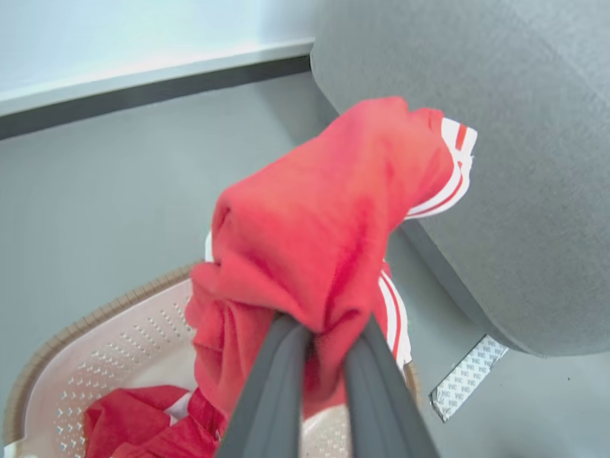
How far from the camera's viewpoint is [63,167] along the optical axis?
1.487 ft

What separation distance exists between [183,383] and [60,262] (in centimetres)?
22.4

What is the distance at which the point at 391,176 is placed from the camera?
91mm

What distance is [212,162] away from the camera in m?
0.520

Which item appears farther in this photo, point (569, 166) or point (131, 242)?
point (131, 242)

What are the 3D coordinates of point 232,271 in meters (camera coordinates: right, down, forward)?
(-0.020, 0.012, 0.085)

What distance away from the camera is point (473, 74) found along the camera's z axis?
0.299 meters

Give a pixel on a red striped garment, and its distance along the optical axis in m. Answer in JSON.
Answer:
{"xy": [316, 222], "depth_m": 0.079}

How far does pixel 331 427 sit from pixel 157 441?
0.629 ft

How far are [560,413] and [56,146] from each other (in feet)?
2.950

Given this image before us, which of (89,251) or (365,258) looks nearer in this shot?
(365,258)

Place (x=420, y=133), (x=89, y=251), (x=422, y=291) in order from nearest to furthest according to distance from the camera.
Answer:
(x=420, y=133), (x=89, y=251), (x=422, y=291)

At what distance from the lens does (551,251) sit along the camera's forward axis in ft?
0.950

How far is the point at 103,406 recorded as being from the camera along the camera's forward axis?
11.27 inches

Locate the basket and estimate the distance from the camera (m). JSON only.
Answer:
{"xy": [99, 356], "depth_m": 0.266}

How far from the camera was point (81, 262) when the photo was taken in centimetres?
40.1

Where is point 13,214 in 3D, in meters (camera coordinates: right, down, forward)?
(-0.387, -0.020, 0.407)

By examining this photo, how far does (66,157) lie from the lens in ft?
1.514

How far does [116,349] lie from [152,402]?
8.5cm
